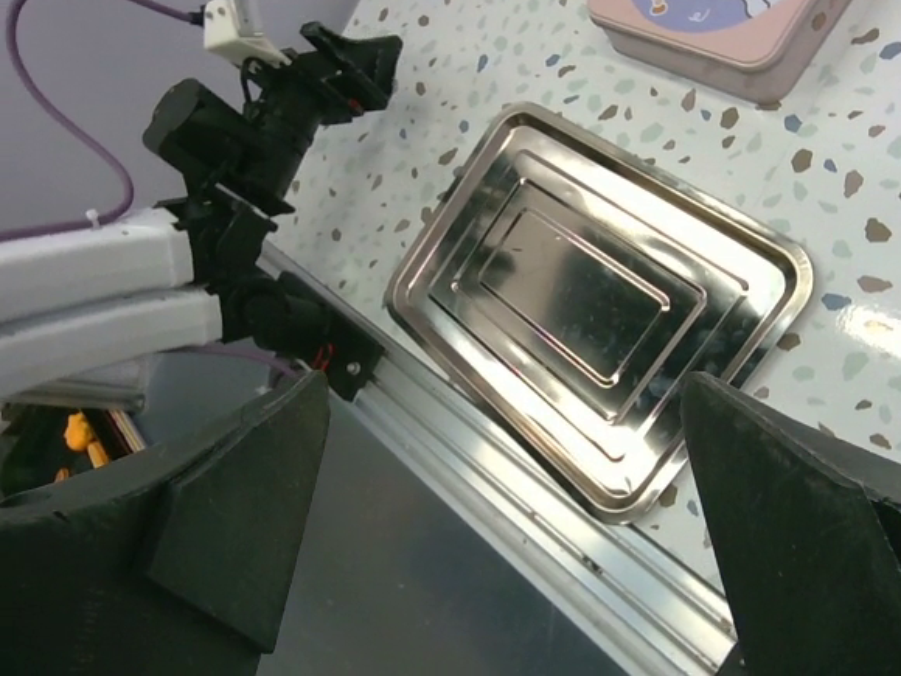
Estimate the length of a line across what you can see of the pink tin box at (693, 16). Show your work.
True span ≈ 19.1 cm
Opposite edges: (592, 16), (839, 16)
Apparent span = 839 - 592 = 247 px
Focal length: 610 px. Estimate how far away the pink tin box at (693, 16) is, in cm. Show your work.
Distance = focal length * true span / apparent span = 610 * 19.1 / 247 = 47.2 cm
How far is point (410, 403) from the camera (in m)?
0.607
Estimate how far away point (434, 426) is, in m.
0.586
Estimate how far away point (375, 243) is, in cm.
68.2
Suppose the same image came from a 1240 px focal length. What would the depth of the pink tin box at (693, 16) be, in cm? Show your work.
Distance = focal length * true span / apparent span = 1240 * 19.1 / 247 = 95.9 cm
